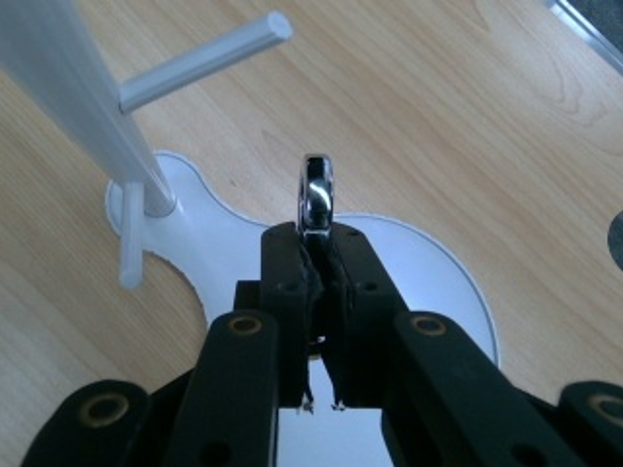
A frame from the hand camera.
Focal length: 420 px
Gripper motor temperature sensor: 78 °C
Estimate how far from the lens the white stand at x=405, y=263 is. 252 mm
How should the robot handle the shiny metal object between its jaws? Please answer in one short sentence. It should keep a firm, steady grip, as the smooth metal may slip.
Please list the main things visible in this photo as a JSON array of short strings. ["white stand with pegs", "shiny metal ring-like object", "black gripper", "wood-grain surface"]
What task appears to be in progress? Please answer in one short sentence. The gripper appears to be moving a shiny metal object near a white stand, possibly to hang it on a peg.
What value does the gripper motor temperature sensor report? 78 °C
Between the white stand at x=405, y=263 and the upright post at x=71, y=92, what's the distance? 199 mm
